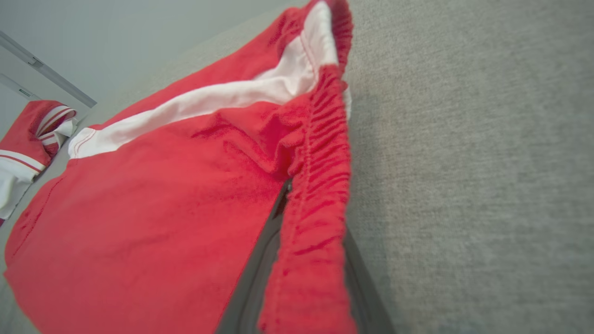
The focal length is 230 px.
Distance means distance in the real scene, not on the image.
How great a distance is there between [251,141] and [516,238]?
105mm

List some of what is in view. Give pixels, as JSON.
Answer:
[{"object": "waistband", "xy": [316, 194]}]

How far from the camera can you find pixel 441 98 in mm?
99

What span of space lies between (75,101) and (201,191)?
121.2 cm

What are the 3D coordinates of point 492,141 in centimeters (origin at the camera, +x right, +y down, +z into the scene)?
(7.1, -0.9, 8.2)

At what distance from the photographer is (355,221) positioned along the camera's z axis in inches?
3.48

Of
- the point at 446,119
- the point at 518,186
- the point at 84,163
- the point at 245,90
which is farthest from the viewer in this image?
the point at 84,163

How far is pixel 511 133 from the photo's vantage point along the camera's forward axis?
0.080 meters

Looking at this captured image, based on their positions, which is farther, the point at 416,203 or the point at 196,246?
the point at 196,246

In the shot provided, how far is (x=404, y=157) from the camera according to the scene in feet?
0.304

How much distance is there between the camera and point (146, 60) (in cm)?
73.8

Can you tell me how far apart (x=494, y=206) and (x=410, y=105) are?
0.053 metres

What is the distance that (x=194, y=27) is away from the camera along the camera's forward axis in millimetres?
631

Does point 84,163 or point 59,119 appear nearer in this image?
point 84,163

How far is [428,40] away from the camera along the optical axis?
12.0cm

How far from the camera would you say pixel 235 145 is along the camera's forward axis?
4.65 inches

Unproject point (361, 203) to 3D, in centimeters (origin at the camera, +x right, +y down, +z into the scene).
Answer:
(2.6, 1.5, 9.1)

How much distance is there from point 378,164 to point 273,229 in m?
0.052
